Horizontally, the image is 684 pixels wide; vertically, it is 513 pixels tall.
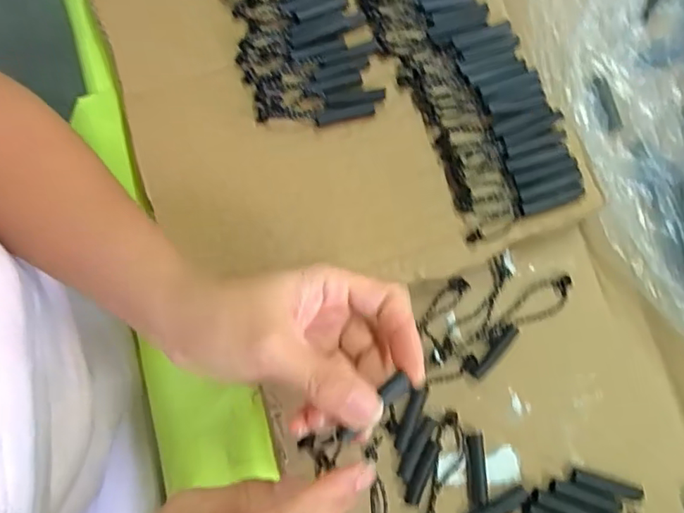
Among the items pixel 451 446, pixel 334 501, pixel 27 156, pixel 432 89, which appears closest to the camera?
pixel 334 501

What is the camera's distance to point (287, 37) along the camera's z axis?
0.357 metres

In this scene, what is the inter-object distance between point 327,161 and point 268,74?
0.235ft

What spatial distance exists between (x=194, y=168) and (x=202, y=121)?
1.28 inches

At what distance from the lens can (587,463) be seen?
31.4cm

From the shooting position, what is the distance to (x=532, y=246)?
339 millimetres

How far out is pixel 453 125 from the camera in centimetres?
34.5

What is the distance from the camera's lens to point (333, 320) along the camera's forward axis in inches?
10.17

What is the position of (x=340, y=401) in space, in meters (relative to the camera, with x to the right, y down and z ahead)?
(-0.001, 0.058, 0.225)

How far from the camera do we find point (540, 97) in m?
0.338

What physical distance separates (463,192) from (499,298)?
6.7cm

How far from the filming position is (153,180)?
337 millimetres

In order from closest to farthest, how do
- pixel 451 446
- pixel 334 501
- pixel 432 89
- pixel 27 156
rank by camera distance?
pixel 334 501 < pixel 27 156 < pixel 451 446 < pixel 432 89

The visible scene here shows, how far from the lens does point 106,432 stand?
1.107 ft

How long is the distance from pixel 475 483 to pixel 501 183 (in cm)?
17.1

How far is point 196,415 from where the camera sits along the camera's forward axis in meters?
0.331

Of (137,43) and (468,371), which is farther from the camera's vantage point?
(137,43)

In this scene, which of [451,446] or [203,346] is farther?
[451,446]

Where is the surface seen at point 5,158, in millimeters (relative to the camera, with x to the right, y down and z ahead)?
(-161, -47, 268)

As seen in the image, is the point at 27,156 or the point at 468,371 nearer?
the point at 27,156

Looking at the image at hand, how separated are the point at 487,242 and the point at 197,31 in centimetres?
23.1

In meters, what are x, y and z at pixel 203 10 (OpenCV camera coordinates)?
(-0.091, -0.163, 0.370)

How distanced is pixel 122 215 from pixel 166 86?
0.401 ft
